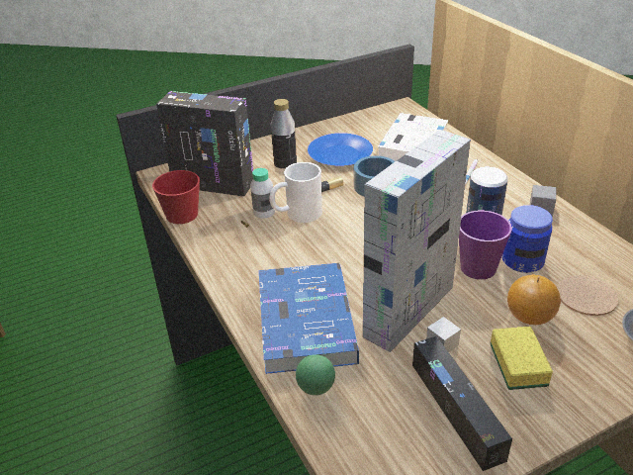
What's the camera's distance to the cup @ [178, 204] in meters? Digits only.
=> 1.27
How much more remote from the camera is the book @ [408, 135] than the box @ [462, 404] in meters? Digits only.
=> 0.63
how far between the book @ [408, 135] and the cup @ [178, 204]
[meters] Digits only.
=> 0.56
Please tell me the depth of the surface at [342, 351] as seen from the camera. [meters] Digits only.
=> 0.98
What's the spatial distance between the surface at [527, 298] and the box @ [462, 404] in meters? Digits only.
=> 0.23
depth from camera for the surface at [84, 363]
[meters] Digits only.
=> 1.87
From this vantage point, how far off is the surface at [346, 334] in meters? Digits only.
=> 1.01
